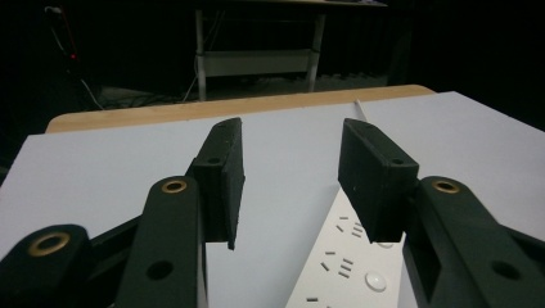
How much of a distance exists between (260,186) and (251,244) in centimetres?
7.9

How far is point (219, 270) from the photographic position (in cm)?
22.9

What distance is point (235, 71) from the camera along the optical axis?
69.06 inches

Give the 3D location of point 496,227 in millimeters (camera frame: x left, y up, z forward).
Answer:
(-49, -16, 60)

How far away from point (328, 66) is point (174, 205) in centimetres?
273.6

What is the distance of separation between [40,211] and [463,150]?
53.8cm

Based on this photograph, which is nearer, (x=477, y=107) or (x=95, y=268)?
(x=95, y=268)

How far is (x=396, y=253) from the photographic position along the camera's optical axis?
0.728ft

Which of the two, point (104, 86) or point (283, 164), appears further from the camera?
point (104, 86)

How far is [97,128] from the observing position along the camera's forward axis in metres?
0.387

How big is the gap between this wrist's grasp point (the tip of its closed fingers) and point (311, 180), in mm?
227

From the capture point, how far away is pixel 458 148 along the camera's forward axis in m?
0.426

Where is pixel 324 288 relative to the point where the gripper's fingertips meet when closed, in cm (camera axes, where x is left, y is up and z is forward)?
(-2.6, -8.7, 7.9)

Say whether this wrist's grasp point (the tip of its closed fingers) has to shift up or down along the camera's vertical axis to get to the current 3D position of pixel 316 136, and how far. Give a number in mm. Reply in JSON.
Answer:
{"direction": "up", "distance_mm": 32}

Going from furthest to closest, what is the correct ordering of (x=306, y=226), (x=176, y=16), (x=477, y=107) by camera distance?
(x=176, y=16), (x=477, y=107), (x=306, y=226)

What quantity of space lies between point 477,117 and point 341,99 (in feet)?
0.843

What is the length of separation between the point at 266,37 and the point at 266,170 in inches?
80.33

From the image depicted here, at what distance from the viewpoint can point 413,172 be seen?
7.9 centimetres

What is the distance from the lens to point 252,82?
2299 millimetres

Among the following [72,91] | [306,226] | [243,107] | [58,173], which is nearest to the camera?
[306,226]

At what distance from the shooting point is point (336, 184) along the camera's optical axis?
0.333 m

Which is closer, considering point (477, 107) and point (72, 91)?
point (477, 107)

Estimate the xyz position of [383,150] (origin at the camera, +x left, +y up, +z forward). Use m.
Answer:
(-0.035, 0.001, 0.087)

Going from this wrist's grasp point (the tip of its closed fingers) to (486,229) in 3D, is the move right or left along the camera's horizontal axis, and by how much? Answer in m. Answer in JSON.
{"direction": "right", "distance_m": 0.036}

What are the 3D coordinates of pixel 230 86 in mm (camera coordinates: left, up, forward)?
(318, 525, 2189)

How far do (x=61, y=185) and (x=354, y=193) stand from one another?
31.4cm

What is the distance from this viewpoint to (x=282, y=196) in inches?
12.10
